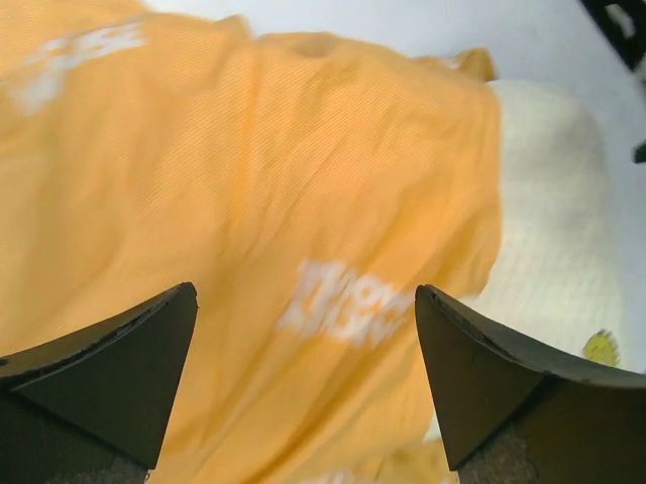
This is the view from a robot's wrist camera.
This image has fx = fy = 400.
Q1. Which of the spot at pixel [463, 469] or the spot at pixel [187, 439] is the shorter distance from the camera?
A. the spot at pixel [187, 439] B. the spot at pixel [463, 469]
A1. B

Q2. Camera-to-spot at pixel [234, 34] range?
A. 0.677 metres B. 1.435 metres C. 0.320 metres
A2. C

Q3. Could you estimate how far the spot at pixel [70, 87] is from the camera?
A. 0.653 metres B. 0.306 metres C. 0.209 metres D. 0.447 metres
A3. B

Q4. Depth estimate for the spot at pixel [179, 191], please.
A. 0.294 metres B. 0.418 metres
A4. A

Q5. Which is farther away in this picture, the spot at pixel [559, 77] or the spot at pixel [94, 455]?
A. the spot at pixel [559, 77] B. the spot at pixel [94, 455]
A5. A

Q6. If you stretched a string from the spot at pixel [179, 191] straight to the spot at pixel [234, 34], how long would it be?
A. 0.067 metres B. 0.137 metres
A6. B

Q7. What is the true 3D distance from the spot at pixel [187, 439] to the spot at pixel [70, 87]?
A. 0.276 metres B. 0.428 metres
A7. A

